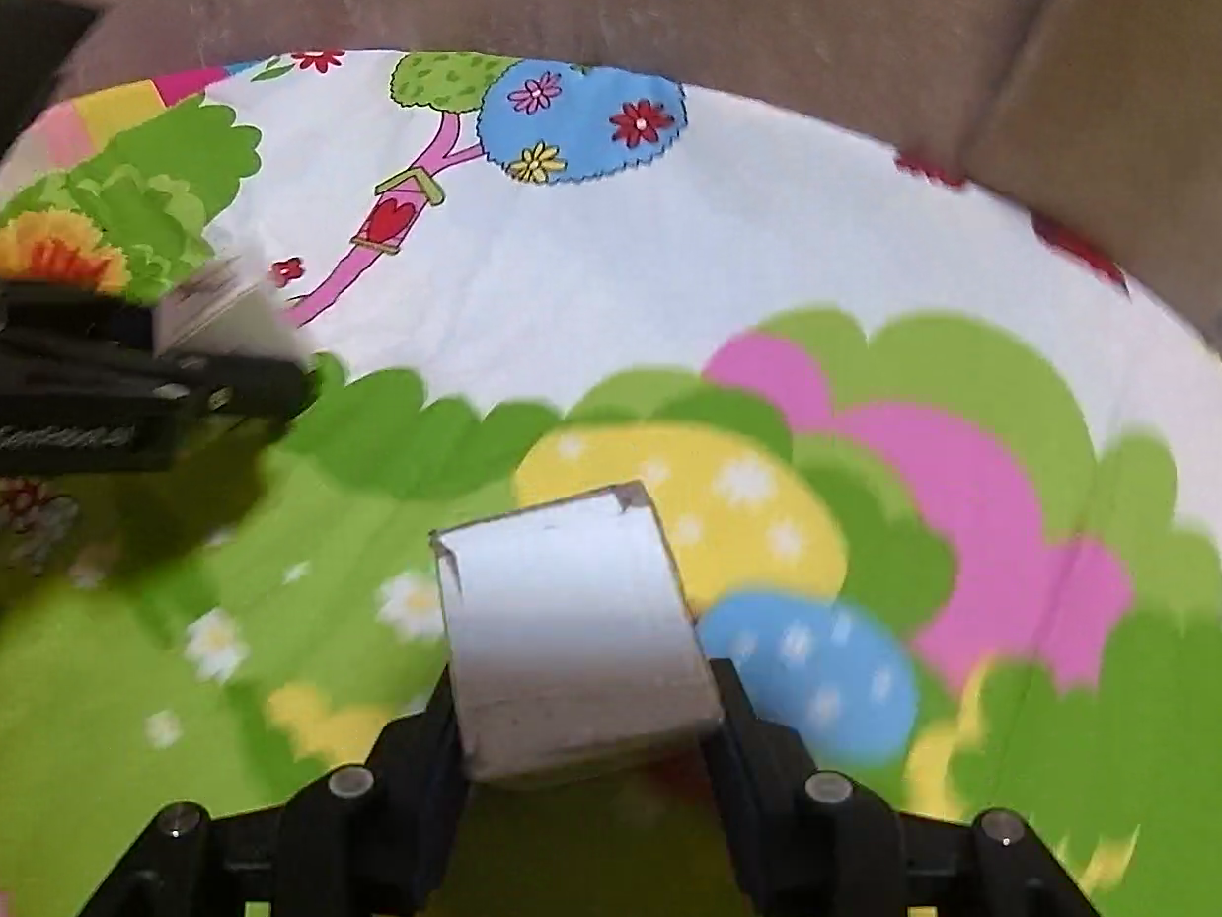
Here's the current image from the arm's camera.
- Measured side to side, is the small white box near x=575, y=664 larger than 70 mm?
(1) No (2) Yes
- 1
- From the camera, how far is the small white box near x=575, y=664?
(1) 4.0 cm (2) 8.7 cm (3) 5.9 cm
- 2
